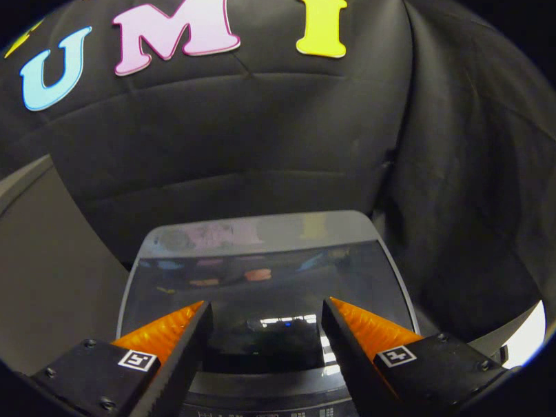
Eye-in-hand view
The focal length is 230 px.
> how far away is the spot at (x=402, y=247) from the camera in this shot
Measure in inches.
31.2 inches
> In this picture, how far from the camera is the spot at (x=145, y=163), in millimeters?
588 millimeters
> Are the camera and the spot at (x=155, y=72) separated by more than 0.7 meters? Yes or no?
No
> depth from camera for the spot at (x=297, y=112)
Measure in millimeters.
596 millimeters
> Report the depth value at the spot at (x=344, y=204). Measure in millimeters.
857 millimeters
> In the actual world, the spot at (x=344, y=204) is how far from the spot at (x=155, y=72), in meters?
0.825 meters
